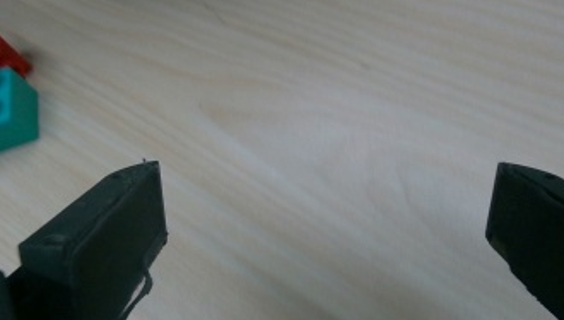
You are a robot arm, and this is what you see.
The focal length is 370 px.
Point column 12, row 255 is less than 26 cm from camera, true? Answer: Yep.
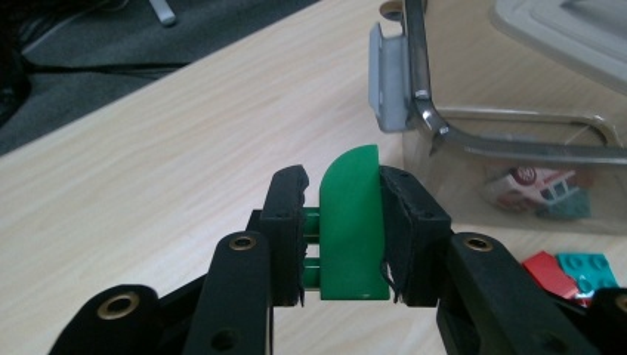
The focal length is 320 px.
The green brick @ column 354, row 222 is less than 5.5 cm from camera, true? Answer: Nope.
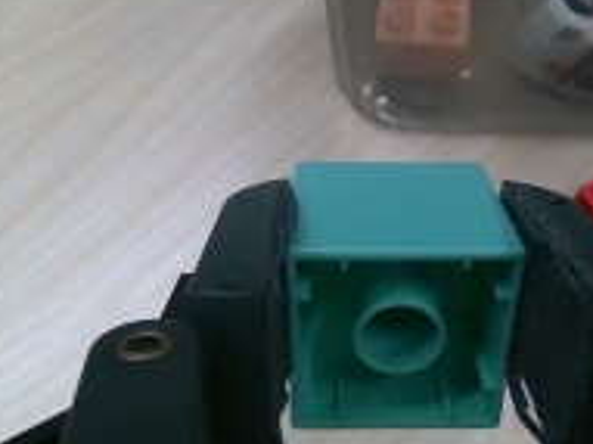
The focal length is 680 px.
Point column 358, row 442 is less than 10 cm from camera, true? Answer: Nope.
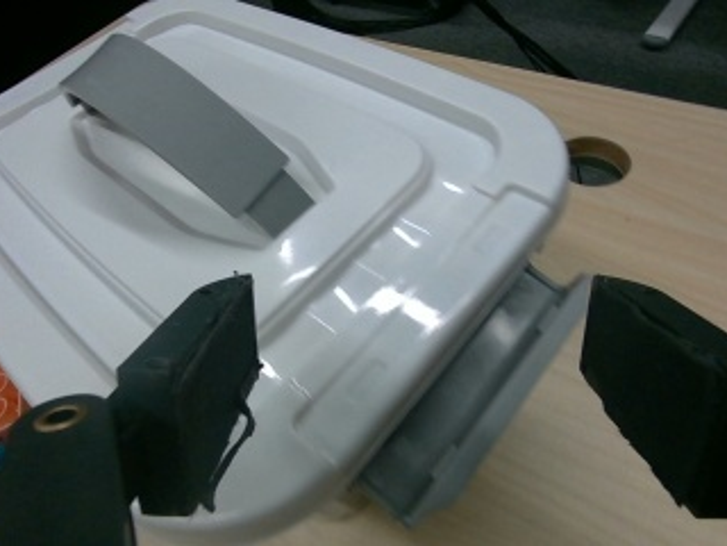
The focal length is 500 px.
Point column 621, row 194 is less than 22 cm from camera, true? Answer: Nope.
